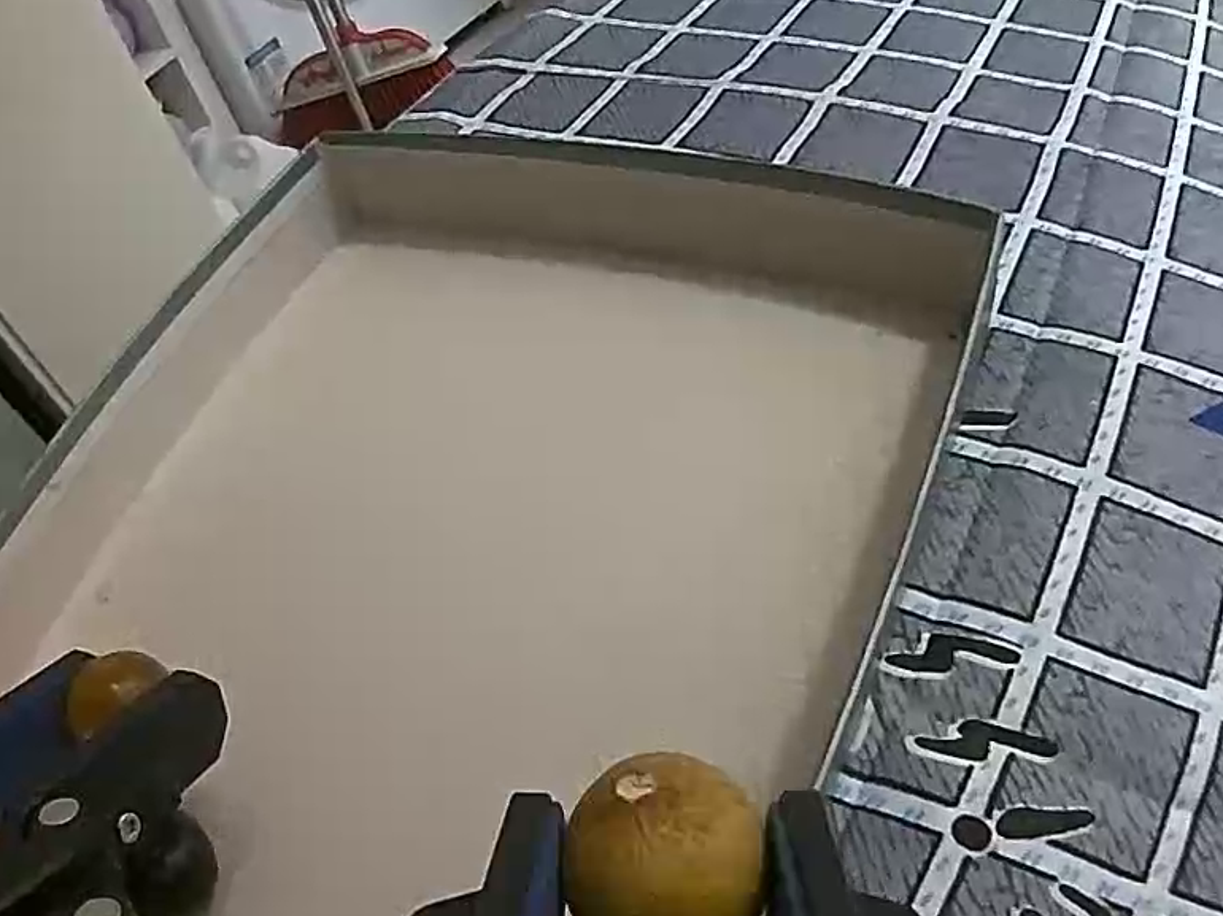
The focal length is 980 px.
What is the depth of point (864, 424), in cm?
21.8
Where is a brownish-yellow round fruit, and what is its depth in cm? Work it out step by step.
Position in the image: (661, 873)
Edge pixels: (563, 862), (761, 862)
Apparent size = 761 − 563 = 198 px
True size ≈ 2.3 cm
Depth = focal length × true size / apparent size = 980 × 2.3 / 198 = 11.4 cm
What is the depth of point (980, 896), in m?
0.159
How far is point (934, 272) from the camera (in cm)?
21.9
